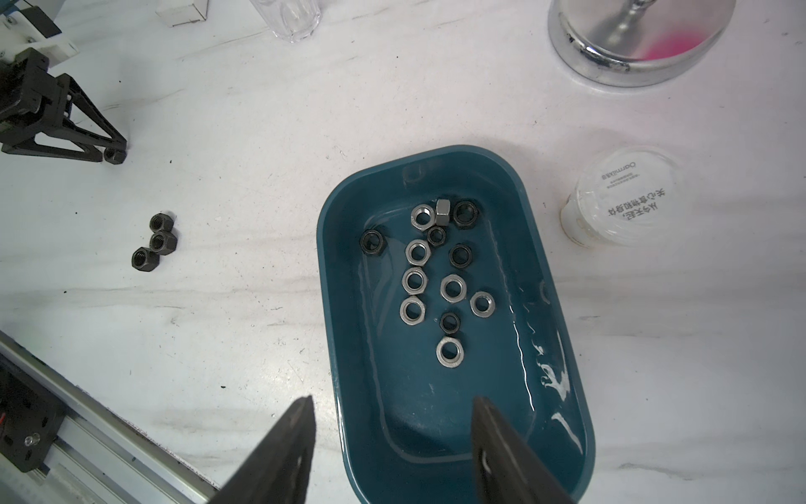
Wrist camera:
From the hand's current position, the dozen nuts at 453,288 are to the right.
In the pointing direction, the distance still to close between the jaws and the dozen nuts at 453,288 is 158 millimeters.
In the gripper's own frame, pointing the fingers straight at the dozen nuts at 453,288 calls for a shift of 53 millimeters to the right and 57 millimeters down.
